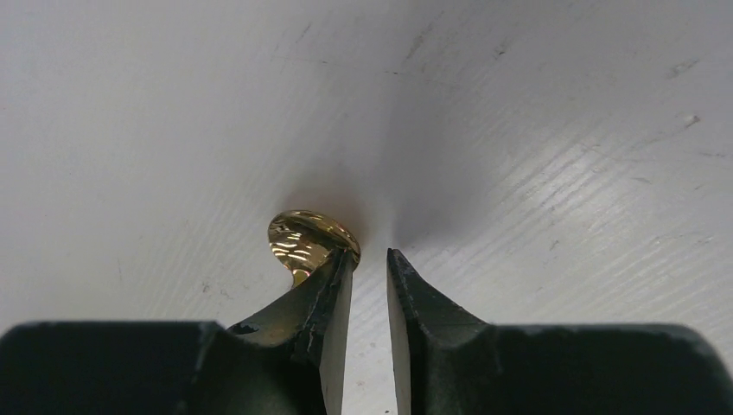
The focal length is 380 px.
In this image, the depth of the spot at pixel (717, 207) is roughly 0.121 m.
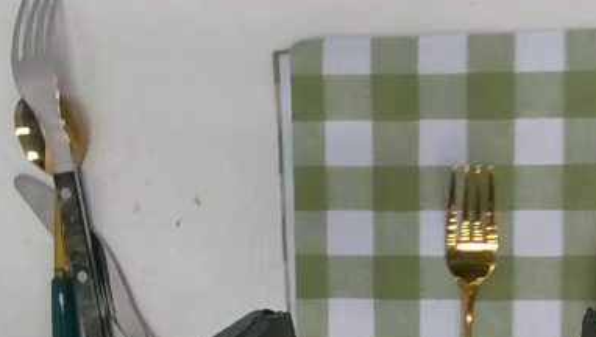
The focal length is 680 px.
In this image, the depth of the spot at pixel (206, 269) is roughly 0.392 m.
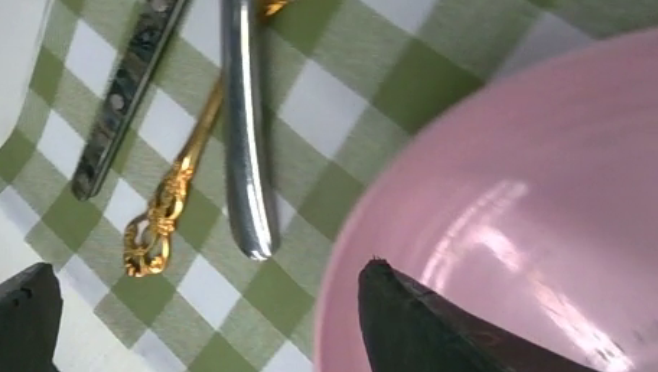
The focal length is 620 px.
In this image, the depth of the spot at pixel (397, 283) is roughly 0.131 m.
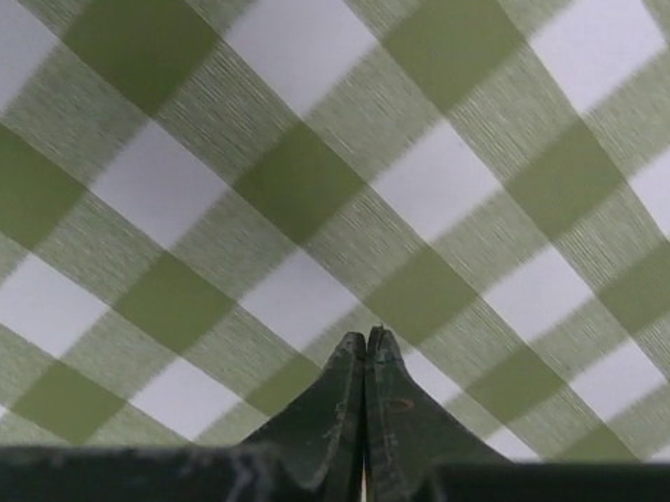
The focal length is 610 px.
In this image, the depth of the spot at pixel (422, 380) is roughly 0.186 m.
